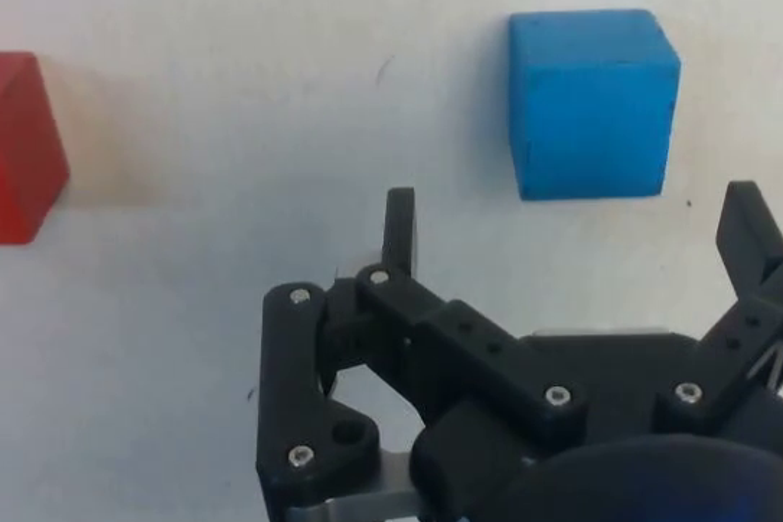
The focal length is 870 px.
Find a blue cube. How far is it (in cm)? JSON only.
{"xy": [594, 74], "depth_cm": 27.3}
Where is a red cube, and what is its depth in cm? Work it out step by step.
Location: (33, 163)
Endpoints: (34, 56), (34, 237)
Span in the image = 237 - 56 = 181 px
True span ~ 6.5 cm
Distance = focal length * true span / span in the image = 870 * 6.5 / 181 = 31.2 cm
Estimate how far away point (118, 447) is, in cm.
44.1
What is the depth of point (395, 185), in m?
0.354
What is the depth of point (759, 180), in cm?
36.3
